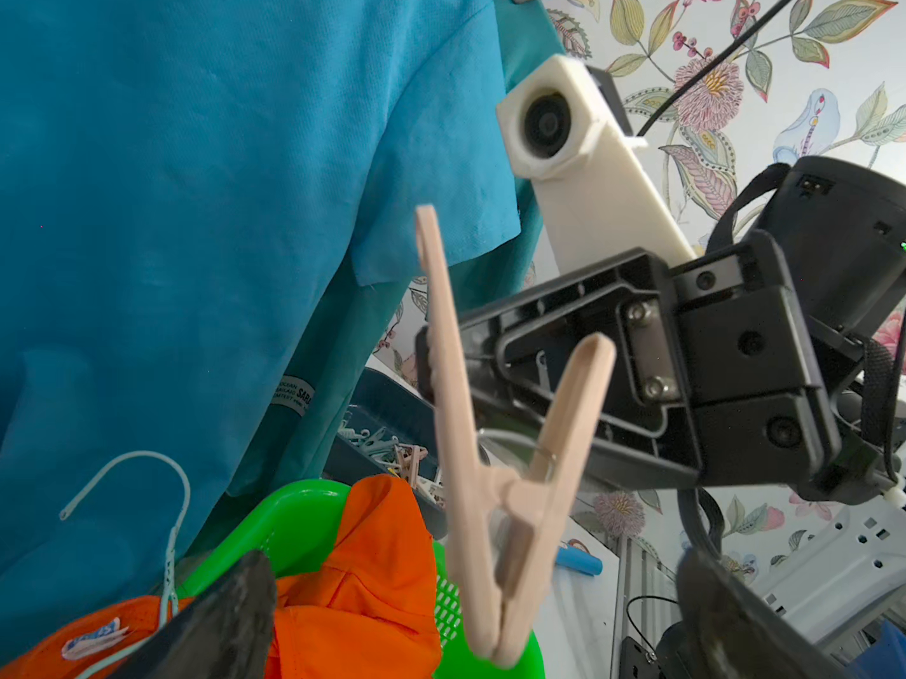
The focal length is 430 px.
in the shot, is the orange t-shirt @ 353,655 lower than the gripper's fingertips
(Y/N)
Y
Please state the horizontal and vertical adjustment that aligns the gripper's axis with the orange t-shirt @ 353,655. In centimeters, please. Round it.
left 9 cm; down 25 cm
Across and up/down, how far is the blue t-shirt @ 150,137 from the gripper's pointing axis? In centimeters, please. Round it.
left 18 cm; up 7 cm
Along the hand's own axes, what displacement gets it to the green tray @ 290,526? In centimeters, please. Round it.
left 16 cm; down 22 cm; forward 20 cm
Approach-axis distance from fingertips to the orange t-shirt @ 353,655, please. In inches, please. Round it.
5 in
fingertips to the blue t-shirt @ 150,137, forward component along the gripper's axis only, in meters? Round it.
0.20 m
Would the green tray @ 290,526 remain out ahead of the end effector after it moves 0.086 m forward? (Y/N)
Y
